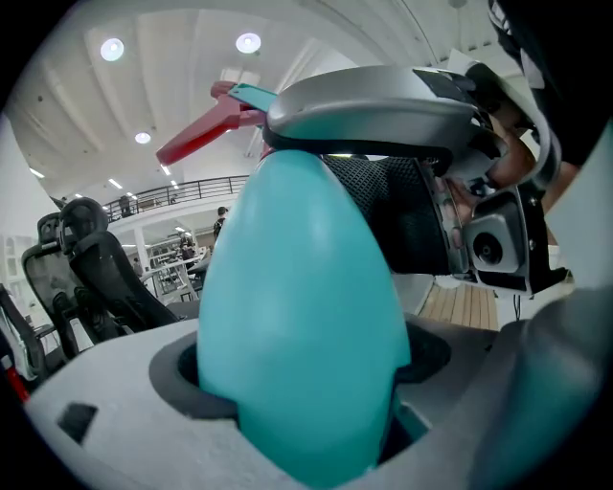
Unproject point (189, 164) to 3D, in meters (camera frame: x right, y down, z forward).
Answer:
(-4.454, -3.053, 4.129)

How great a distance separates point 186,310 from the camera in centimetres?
74.7

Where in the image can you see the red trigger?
[203, 133]

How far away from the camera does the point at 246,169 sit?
18.307 ft

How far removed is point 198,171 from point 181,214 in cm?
178.0

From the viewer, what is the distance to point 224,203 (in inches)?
200.00

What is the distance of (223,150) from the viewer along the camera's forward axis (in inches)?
186.69

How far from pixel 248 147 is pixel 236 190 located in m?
1.933

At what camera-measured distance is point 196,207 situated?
14.497 ft

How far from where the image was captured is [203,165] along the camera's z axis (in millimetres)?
4437

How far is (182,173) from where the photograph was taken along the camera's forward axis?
4098mm

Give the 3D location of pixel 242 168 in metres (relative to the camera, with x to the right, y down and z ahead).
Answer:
(-2.744, -3.244, 5.454)

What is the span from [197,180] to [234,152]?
187.1 cm

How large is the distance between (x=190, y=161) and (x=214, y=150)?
1.017m

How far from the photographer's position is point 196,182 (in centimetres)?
437.9
